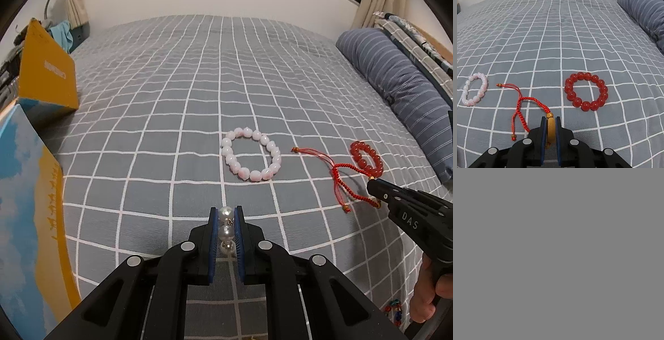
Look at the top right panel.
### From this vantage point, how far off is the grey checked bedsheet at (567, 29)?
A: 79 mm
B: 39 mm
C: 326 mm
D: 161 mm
C

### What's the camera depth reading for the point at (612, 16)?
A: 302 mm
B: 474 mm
B

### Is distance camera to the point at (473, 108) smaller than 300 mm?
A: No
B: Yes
B

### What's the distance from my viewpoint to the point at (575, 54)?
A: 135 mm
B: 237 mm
B

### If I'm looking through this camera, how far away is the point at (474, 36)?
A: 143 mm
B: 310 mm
B

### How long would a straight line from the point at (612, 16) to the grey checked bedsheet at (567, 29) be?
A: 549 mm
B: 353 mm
B

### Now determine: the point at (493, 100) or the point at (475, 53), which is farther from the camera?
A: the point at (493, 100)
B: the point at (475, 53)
B

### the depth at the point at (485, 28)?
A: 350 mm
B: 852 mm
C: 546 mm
A

